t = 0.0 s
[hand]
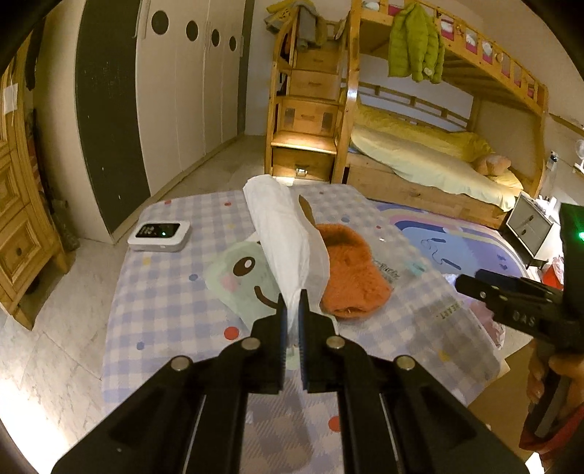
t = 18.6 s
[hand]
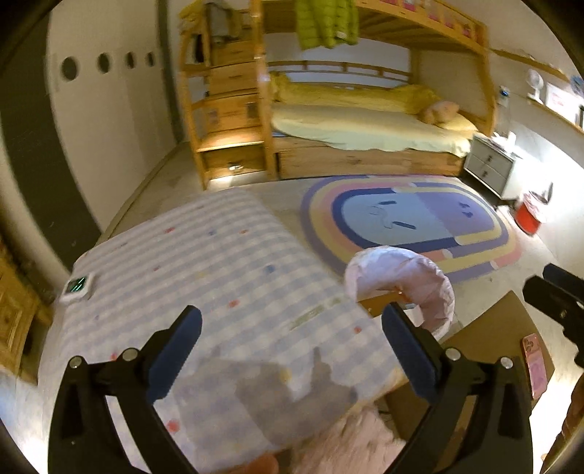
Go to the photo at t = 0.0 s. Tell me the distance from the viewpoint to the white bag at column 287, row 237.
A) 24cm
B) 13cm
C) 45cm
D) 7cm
B
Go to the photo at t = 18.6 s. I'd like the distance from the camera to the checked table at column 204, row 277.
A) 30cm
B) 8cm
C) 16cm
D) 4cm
A
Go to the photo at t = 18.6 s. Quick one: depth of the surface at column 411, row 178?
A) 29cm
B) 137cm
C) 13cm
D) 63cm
B
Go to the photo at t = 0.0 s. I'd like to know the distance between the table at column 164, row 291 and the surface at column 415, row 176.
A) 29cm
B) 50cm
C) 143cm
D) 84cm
C
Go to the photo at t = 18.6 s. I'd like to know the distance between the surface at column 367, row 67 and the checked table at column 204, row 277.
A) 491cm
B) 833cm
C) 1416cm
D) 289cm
D
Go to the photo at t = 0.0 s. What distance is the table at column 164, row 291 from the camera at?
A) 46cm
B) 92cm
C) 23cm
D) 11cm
C
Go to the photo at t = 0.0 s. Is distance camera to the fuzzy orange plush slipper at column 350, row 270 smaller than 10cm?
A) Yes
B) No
B
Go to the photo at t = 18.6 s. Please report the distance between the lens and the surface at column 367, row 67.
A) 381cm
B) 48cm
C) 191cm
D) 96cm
C
